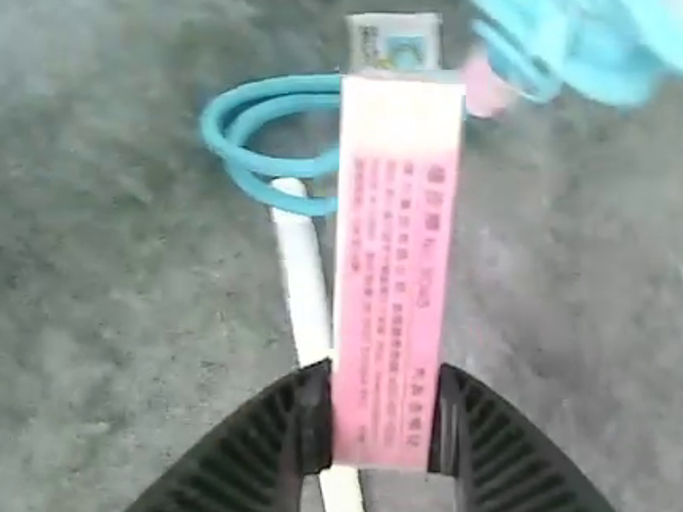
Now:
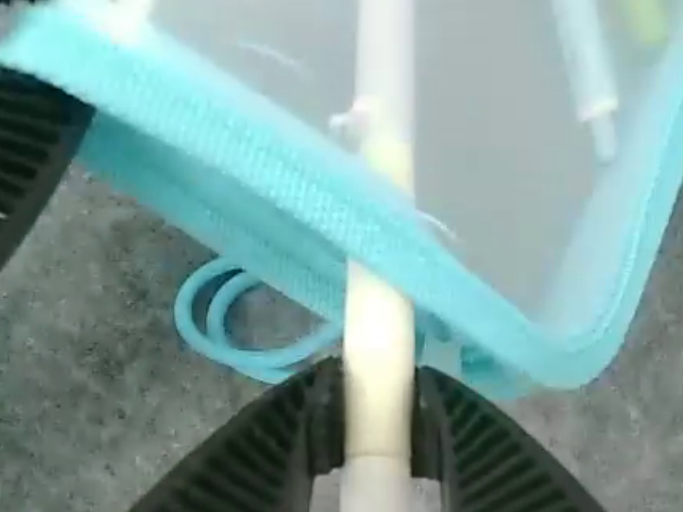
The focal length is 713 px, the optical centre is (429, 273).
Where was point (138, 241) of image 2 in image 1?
[203, 53]
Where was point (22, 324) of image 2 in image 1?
[71, 125]
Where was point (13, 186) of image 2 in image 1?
moved
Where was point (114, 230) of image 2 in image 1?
[177, 36]
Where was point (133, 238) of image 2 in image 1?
[196, 46]
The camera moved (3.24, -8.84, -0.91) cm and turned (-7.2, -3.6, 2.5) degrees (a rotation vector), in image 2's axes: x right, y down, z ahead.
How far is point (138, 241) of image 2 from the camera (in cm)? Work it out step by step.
Same point in image 1: (203, 53)
Lens distortion: small
Without the rotation = (203, 53) rotated by (7.2, 3.6, -2.5) degrees = (230, -35)
Shift in y = -35 - 241 = -276 px
Pixels from centre = -35 - 273 = -308 px
Depth = (focal length * move down - pixels from centre * move ahead) / shift = (713 * (-8.84) - (-308) * (-0.91)) / (-276) = (-6302.92 - 280.28) / (-276) = -6583.2 / (-276) = 23.9 cm
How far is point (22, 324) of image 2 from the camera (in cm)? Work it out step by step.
Same point in image 1: (71, 125)
Lens distortion: small
Without the rotation = (71, 125) rotated by (7.2, 3.6, -2.5) degrees = (107, 50)
Shift in y = 50 - 324 = -274 px
Pixels from centre = 50 - 273 = -223 px
Depth = (focal length * move down - pixels from centre * move ahead) / shift = (713 * (-8.84) - (-223) * (-0.91)) / (-274) = (-6302.92 - 202.93) / (-274) = -6505.85 / (-274) = 23.7 cm
